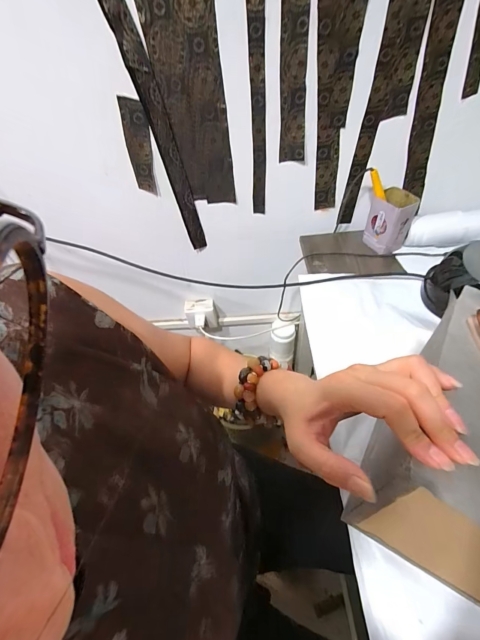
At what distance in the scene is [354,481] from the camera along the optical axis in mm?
202

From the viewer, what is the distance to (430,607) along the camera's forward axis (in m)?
0.350

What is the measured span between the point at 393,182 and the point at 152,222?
1.780 ft

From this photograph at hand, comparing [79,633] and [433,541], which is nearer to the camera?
[79,633]

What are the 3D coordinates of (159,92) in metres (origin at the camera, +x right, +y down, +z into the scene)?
(-0.137, -0.388, 0.542)

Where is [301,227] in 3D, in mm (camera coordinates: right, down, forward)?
(144, -218, 751)

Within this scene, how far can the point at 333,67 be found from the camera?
524mm

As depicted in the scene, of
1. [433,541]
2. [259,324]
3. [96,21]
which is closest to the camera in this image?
[433,541]

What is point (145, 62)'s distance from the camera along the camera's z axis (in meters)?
0.518

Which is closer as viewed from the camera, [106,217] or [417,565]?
[417,565]

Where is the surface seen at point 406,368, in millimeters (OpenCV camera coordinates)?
(116, 34, 222)

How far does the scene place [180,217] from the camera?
739 millimetres

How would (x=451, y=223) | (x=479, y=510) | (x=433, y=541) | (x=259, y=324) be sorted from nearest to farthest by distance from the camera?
(x=479, y=510) < (x=433, y=541) < (x=451, y=223) < (x=259, y=324)

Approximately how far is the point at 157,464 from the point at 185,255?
0.640m

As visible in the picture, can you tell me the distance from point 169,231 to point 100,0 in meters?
0.400

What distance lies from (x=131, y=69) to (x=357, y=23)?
360mm

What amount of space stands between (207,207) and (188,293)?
29.6 cm

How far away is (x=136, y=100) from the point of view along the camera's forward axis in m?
0.556

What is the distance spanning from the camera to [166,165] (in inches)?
25.49

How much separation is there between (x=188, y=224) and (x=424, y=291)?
528 mm

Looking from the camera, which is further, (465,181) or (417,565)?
(465,181)

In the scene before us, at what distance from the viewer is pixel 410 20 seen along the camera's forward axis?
0.474 m

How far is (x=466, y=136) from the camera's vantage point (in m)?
0.621
